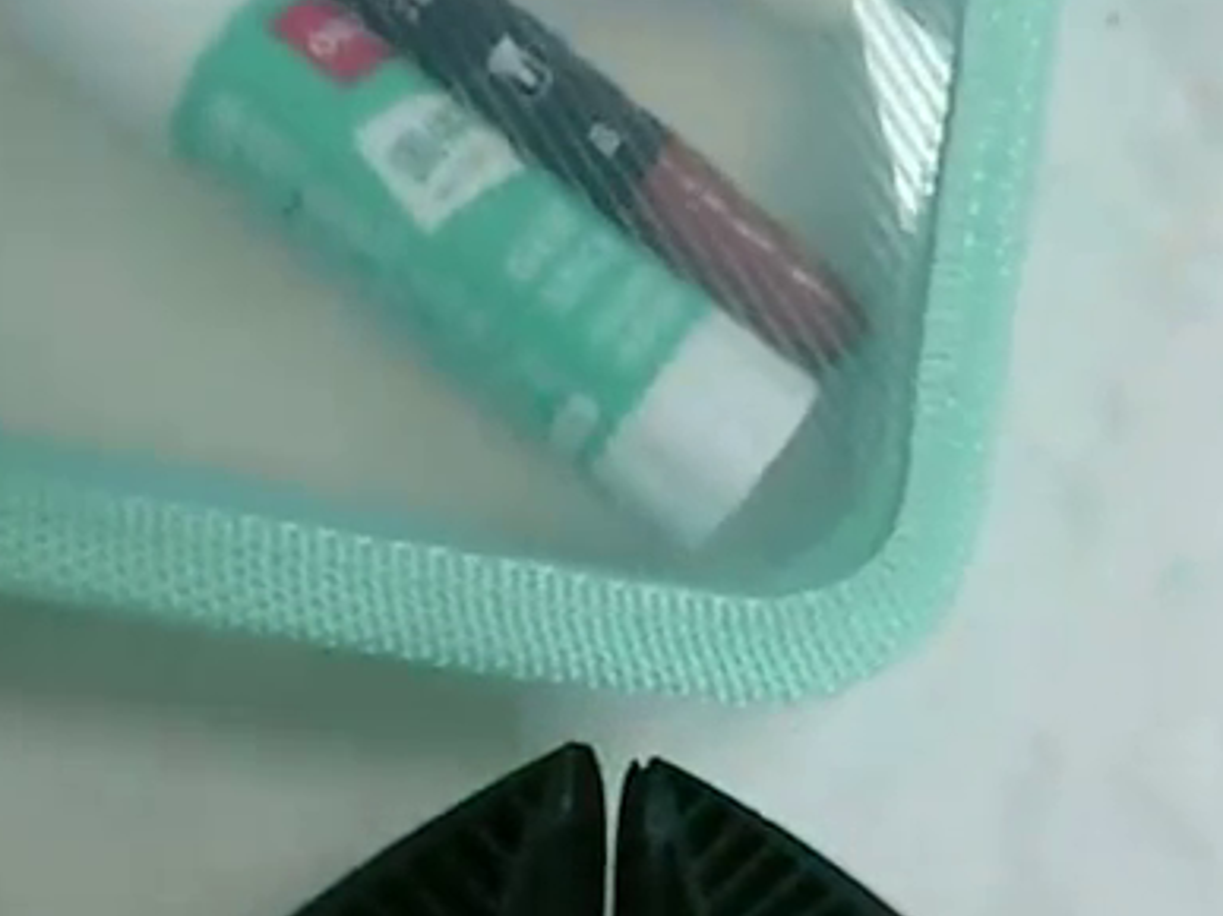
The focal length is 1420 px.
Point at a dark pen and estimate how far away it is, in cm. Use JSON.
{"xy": [567, 124], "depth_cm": 15.9}
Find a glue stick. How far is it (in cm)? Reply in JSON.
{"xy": [393, 203], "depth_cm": 15.4}
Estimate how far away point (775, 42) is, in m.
0.178
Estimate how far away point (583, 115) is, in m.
0.159
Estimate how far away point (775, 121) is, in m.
0.177
